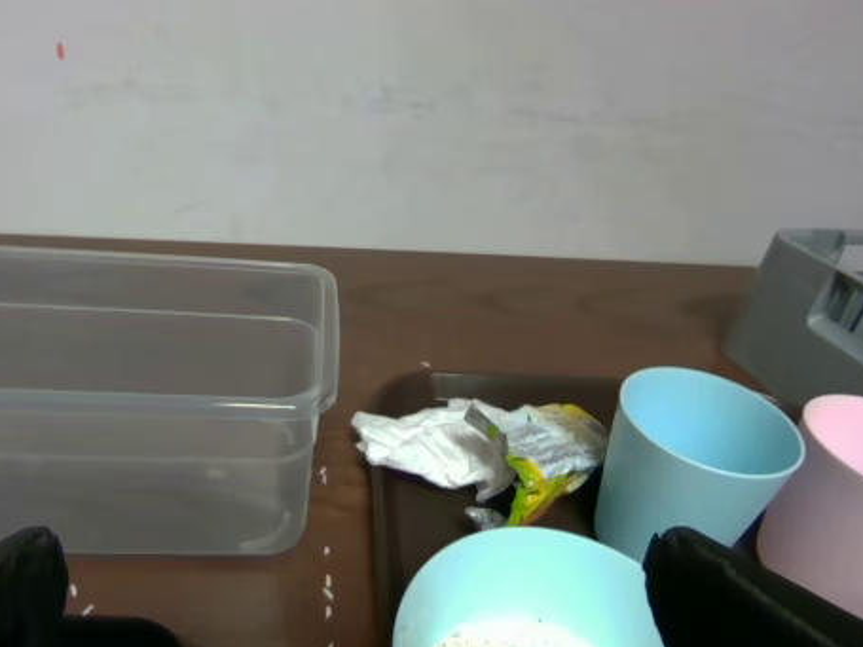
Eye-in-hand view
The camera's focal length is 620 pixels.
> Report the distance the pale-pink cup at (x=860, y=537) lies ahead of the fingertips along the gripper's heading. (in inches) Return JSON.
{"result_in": 4.8}
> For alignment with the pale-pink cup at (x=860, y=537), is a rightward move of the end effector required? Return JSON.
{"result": true}
